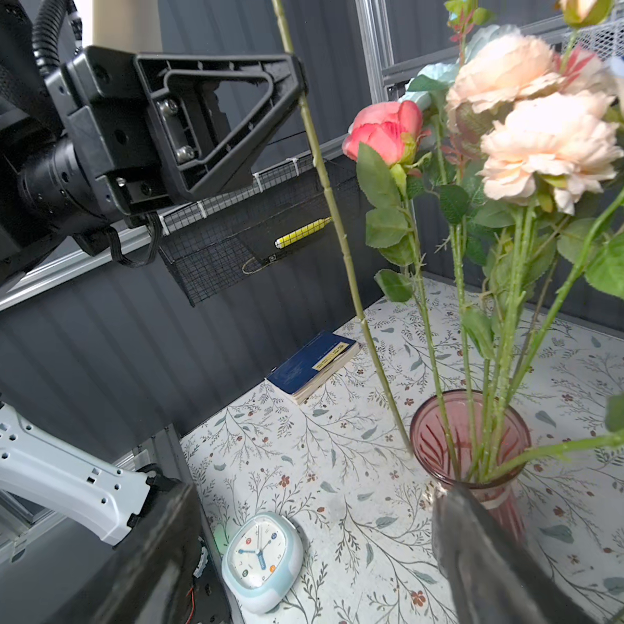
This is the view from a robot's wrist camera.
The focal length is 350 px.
- Which way should I slide the picture under the crop box to centre the vase, right or left?
[a] left
[b] right
- a
- Which of the vase or the peach bloom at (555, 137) would a ball rolled straight from the camera at constant speed take longer to hit, if aimed at each in turn?
[a] the peach bloom
[b] the vase
- b
- Were the photo reflected across its vertical midline, where would the vase end up, right or left?
[a] left
[b] right
- a
